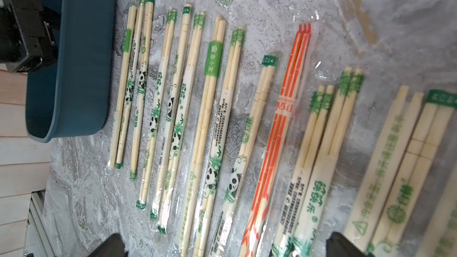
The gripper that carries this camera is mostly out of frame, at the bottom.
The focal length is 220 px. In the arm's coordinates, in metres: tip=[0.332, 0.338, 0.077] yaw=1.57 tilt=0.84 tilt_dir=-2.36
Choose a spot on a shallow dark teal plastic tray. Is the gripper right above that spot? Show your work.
Shallow dark teal plastic tray: at (66, 103)
Spot straight below the gripper: (286, 215)
Gap right in the picture ≈ -0.249 m
Gap up in the picture ≈ 0.087 m
Picture right, in the arm's axes = (cos(yaw), sin(yaw)) = (cos(1.57), sin(1.57)) = (0.001, 1.000)
Picture up, in the arm's axes = (-sin(yaw), cos(yaw)) = (-1.000, 0.001)
Move = gap right × picture right + gap up × picture up = -0.249 × (0.001, 1.000) + 0.087 × (-1.000, 0.001) = (-0.087, -0.249) m
Goal = tip + move = (0.332, 0.338) + (-0.087, -0.249) = (0.245, 0.089) m
Length of the move = √((-0.087)² + (-0.249)²) = 0.264 m
Lined up (within 0.02 m)? 0.264 ≥ 0.02, so no
